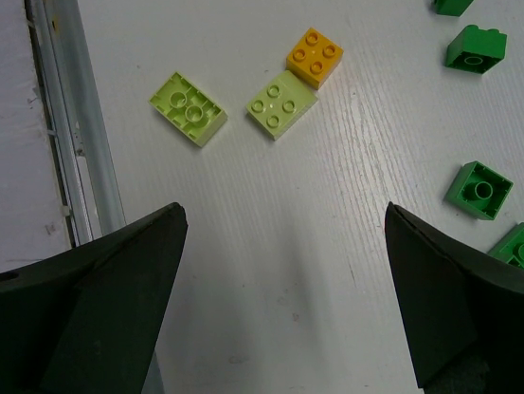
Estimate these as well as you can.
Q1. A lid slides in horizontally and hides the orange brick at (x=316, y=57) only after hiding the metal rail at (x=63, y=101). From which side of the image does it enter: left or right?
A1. Left.

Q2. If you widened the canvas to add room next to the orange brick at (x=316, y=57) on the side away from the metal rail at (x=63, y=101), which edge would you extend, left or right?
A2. Right.

